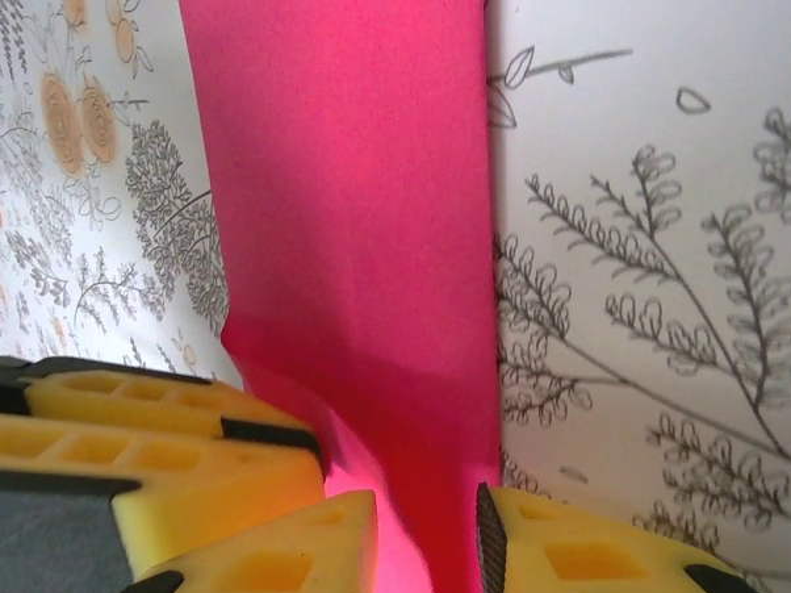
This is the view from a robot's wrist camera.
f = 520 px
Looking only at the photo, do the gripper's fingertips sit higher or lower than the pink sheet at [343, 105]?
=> The gripper's fingertips are lower in the photo.
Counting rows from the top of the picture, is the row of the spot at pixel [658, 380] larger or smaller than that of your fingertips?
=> The row number is smaller for the spot at pixel [658, 380].
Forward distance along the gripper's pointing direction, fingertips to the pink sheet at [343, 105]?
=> Roughly 3.8cm ahead of the tips.
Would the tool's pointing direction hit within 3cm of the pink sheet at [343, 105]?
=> no
